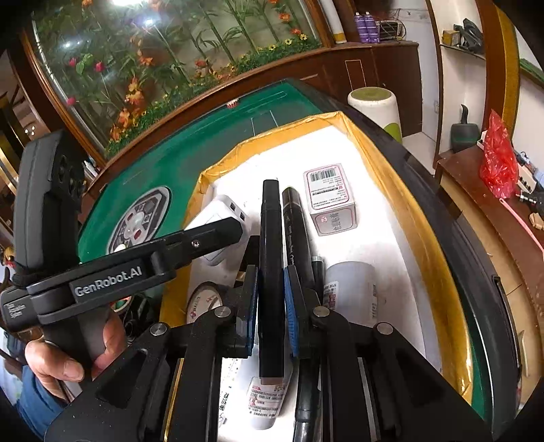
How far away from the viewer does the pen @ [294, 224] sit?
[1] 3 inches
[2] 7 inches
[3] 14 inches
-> 2
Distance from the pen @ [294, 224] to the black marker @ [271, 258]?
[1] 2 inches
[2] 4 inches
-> 1
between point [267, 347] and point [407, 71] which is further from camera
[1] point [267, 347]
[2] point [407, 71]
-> 2
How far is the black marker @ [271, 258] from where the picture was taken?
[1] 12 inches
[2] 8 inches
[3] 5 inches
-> 3
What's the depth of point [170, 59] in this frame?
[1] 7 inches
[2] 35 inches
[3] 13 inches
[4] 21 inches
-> 2
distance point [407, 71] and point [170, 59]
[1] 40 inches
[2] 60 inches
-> 2
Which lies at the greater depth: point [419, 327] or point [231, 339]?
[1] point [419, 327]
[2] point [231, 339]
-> 1
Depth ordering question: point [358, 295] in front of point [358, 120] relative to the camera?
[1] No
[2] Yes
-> 2
